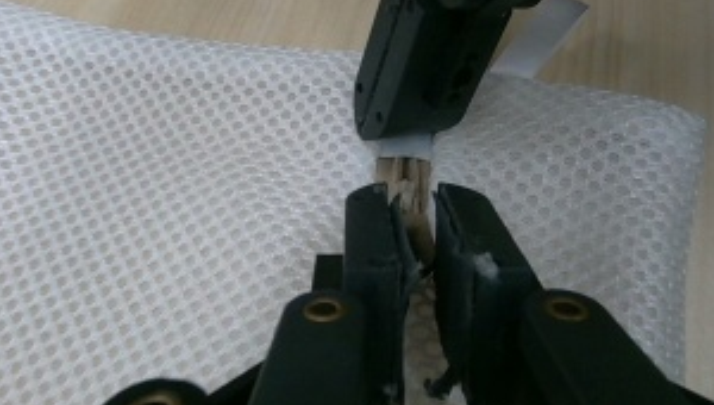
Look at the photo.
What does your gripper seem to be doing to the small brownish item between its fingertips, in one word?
grasping
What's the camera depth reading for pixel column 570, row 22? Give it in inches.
5.5
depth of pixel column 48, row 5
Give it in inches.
6.7
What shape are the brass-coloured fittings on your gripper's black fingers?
round
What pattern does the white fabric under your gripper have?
a mesh of small holes
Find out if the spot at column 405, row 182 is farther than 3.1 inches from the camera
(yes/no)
Yes
